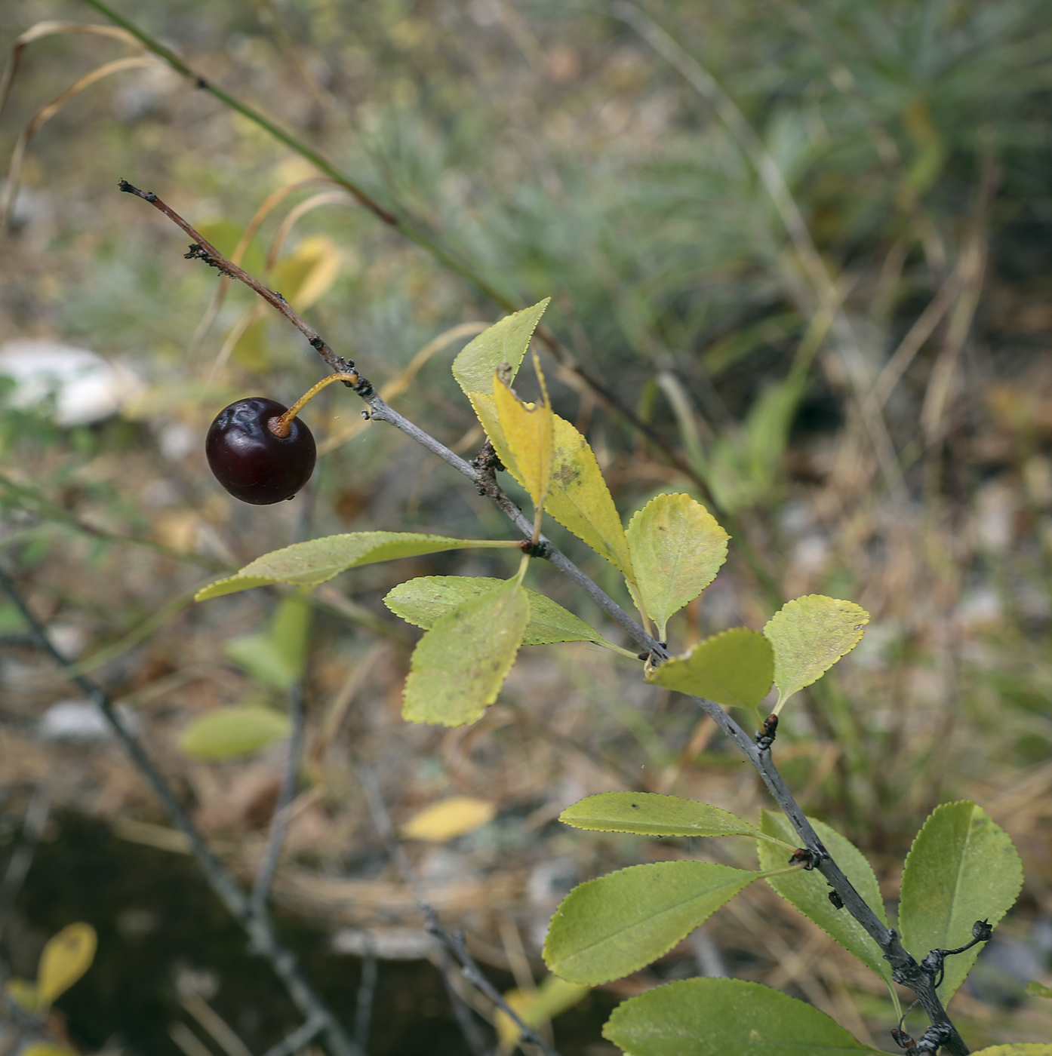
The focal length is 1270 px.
* **which bigger the green leaf at column 333, row 560 or the cherry stem at column 303, row 400:** green leaf
* **required jaw opening for the dark red cherry (centimetres):** 1.3
* **the green leaf at column 333, row 560 z distance from camera (centimetres):** 15.0
